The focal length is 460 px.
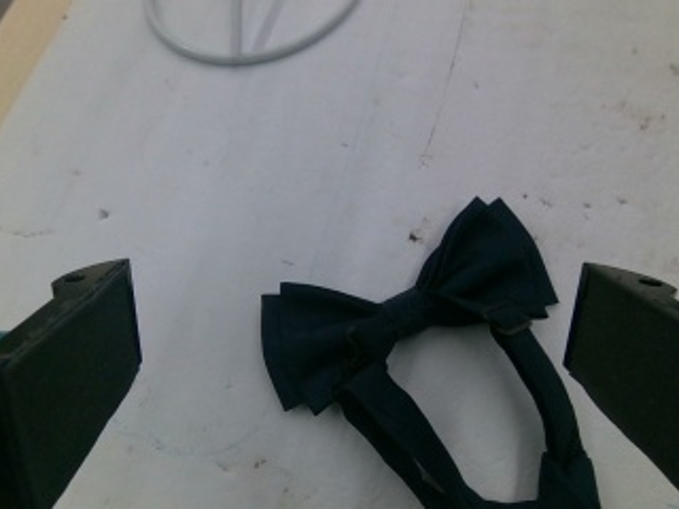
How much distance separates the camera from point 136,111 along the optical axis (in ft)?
0.798

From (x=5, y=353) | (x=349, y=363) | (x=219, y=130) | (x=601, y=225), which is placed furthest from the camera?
(x=219, y=130)

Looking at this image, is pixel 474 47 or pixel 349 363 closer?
pixel 349 363

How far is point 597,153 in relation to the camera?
21.1cm

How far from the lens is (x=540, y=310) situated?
0.614 feet

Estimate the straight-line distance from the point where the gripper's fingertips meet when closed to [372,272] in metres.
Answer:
0.090

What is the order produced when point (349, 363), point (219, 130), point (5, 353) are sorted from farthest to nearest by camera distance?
point (219, 130) > point (349, 363) > point (5, 353)

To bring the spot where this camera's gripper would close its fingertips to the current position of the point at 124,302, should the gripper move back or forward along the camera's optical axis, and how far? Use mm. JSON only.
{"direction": "back", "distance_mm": 29}

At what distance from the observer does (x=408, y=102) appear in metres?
0.229

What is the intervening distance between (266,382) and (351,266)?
0.202ft

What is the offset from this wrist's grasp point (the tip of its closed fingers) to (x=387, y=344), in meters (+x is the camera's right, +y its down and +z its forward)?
(0.016, 0.028, 0.064)

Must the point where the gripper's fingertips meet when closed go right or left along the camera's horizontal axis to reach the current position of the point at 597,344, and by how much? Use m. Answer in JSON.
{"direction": "right", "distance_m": 0.049}

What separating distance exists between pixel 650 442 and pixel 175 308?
6.97 inches

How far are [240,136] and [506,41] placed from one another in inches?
5.58

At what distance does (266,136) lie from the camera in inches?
9.06

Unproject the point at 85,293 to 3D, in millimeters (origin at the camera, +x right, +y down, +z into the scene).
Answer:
(-42, 7, 73)

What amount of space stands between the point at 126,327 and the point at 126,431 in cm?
12.9

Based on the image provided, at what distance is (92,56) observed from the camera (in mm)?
260

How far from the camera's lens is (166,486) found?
0.589 ft

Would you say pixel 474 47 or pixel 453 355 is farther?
pixel 474 47

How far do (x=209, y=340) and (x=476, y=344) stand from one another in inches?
4.41

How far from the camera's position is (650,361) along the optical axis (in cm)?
8.0

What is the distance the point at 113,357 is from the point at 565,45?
0.246 meters

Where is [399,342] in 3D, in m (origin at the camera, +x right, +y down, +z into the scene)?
(0.024, 0.036, 0.191)

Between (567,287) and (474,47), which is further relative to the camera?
(474,47)

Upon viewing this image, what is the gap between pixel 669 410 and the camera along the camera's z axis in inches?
3.01

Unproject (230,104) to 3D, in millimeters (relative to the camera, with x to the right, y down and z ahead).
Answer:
(-58, -79, 239)
